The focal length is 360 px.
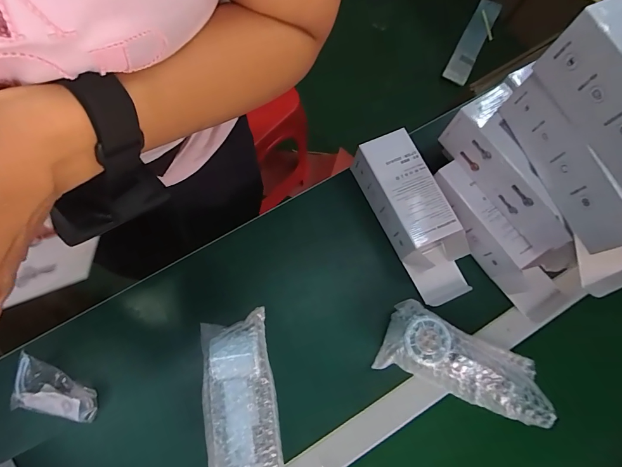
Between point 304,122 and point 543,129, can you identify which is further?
point 304,122

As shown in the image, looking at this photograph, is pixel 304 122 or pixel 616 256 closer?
pixel 616 256

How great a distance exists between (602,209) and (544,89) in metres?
0.130

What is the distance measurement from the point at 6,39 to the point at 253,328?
0.356 metres

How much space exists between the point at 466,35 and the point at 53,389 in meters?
1.858

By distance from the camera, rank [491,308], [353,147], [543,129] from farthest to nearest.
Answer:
[353,147] > [491,308] > [543,129]

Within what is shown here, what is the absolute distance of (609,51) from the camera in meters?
0.315

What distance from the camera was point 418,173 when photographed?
0.499 meters

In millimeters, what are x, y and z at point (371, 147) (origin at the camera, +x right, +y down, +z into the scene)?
(81, -118, 502)

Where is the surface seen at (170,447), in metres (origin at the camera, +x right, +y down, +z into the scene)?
(-0.183, 0.277, 0.454)

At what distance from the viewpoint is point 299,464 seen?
17.29 inches

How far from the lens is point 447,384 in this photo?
444mm

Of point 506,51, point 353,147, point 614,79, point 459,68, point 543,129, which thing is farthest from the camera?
point 459,68

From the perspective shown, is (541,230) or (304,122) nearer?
(541,230)

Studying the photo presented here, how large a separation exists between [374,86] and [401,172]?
805 millimetres

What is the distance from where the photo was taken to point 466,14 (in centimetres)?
162.9

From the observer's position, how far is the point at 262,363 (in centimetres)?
42.1

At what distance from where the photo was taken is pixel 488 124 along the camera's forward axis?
18.41 inches

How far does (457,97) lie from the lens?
1529 mm

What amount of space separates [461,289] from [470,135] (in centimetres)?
21.2

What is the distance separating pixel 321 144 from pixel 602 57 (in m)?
1.075

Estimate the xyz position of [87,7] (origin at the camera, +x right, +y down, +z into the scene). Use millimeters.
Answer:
(-88, -89, 135)

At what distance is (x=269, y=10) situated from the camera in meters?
0.238
